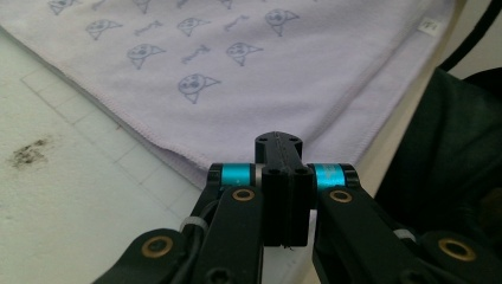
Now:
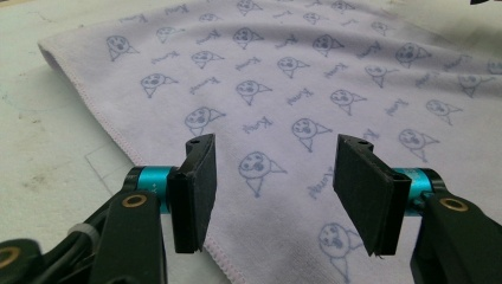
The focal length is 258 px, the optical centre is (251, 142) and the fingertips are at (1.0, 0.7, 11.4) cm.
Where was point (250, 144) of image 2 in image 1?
[188, 68]
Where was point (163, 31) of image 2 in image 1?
out of view
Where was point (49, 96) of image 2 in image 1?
out of view
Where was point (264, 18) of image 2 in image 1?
out of view
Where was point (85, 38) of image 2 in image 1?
out of view
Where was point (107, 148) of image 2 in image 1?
[41, 71]
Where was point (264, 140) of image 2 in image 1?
[201, 63]
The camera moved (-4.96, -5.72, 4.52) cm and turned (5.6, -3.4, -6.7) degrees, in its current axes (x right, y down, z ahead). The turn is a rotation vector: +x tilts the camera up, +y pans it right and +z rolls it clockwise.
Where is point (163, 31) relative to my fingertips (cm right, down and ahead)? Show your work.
Same point in image 1: out of view, so can't triangulate
Depth ≈ 26.4 cm
Right of the camera = (x − centre x) × depth ÷ focal length = (163 − 251) × 26.4 ÷ 258 = -9.0 cm
Down from the camera = (y − centre y) × depth ÷ focal length = (31 − 142) × 26.4 ÷ 258 = -11.4 cm
Offset = (right, down, depth) − fingertips = (-9.0, -11.4, 26.4) − (1.0, 0.7, 11.4) = (-10.0, -12.1, 15.0) cm
Between the fingers? no
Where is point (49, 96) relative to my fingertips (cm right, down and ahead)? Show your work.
Same point in image 1: out of view, so can't triangulate
Depth ≈ 20.2 cm
Right of the camera ≈ -16.0 cm
Down from the camera ≈ -3.6 cm
Offset = (right, down, depth) − fingertips = (-16.0, -3.6, 20.2) − (1.0, 0.7, 11.4) = (-17.0, -4.3, 8.8) cm
Between the fingers? no
